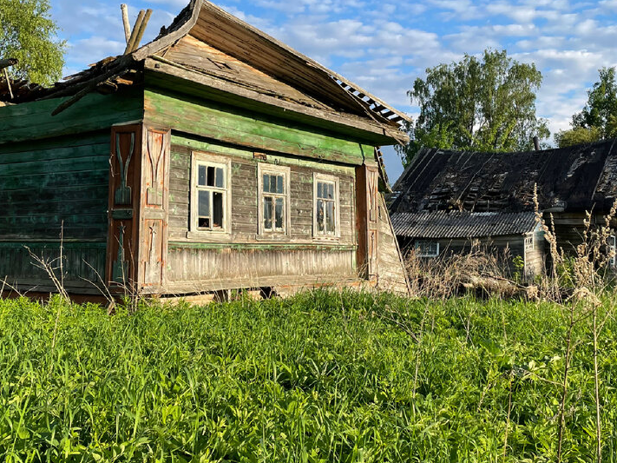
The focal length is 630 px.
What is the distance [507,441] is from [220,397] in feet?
5.08

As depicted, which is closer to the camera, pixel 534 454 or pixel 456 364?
pixel 534 454

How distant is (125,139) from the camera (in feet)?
27.8

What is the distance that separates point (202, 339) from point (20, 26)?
1096 inches

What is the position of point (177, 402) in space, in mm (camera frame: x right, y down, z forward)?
(-682, 887, 3456)

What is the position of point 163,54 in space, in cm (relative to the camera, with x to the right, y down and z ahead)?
(-204, -251, 884)

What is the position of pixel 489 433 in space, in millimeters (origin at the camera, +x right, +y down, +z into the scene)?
(932, 1028, 3305)

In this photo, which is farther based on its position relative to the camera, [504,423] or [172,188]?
[172,188]

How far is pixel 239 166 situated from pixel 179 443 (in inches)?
293

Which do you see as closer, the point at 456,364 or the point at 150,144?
the point at 456,364

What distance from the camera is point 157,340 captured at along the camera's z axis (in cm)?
524

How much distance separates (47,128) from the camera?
9.38 metres

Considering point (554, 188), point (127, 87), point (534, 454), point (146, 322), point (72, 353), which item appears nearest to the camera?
point (534, 454)

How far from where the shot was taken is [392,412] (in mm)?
3606

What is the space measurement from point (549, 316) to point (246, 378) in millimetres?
4154

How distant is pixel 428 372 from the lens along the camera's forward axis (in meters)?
4.46

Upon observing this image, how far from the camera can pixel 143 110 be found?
834 cm

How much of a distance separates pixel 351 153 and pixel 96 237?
5.33 m

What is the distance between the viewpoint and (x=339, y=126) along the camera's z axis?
1169cm

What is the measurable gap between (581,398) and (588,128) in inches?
1598

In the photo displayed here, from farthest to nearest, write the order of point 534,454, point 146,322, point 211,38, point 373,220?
point 373,220, point 211,38, point 146,322, point 534,454

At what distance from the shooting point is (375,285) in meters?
12.7

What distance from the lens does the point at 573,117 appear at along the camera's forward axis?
48.0 metres
